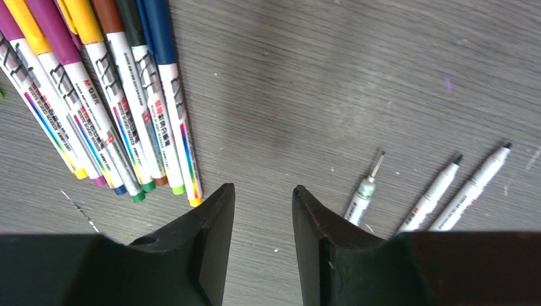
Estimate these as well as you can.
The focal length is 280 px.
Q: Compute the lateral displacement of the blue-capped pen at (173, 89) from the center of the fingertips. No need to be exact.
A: Left 2 in
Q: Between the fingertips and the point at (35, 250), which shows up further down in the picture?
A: The point at (35, 250)
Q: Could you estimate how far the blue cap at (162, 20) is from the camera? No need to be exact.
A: 6 in
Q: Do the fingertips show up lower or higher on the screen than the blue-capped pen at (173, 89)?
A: Lower
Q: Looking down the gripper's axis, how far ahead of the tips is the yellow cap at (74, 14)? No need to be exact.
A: 3 in
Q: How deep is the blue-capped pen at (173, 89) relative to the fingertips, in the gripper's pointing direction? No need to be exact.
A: 2 in
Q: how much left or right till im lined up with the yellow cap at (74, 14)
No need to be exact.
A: Left 4 in
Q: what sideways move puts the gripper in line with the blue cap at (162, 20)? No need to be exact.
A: Left 2 in
